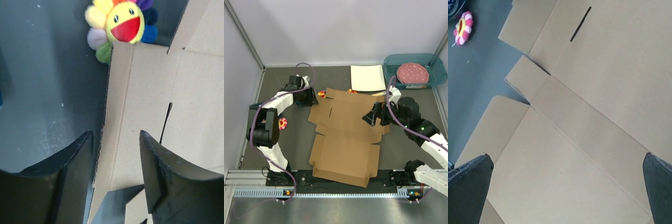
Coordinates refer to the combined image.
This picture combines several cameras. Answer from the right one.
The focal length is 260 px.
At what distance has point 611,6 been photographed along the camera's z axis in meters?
0.39

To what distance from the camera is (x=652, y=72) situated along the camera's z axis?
34.0cm

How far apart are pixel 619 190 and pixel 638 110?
0.11 metres

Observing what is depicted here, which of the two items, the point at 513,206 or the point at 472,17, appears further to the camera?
the point at 472,17

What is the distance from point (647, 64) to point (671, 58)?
3.1cm

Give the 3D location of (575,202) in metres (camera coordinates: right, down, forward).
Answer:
(0.022, 0.127, 0.364)

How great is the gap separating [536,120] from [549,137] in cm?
4.0

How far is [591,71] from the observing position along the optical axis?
15.39 inches

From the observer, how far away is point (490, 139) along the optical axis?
0.48 meters

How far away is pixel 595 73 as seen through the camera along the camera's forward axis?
1.268ft

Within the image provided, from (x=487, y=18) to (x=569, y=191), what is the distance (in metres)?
0.39

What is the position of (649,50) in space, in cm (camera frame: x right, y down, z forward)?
(11.9, -8.2, 34.7)

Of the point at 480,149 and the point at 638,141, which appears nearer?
the point at 638,141

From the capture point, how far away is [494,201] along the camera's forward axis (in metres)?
0.45

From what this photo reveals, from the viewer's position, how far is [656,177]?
12.5 centimetres

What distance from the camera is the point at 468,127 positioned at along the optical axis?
523 millimetres

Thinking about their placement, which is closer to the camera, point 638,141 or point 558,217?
point 638,141
